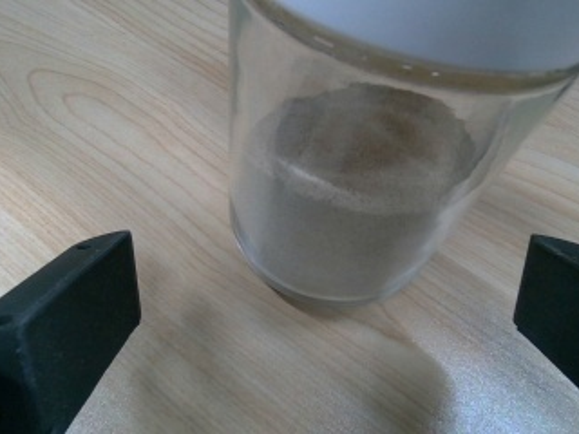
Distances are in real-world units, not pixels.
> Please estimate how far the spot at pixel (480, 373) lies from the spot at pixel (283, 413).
About 6.3 centimetres.
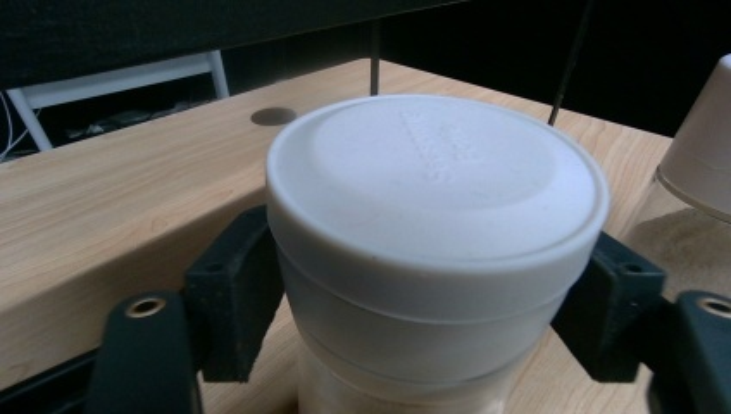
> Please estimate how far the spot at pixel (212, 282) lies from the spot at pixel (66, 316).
About 12.9 centimetres.
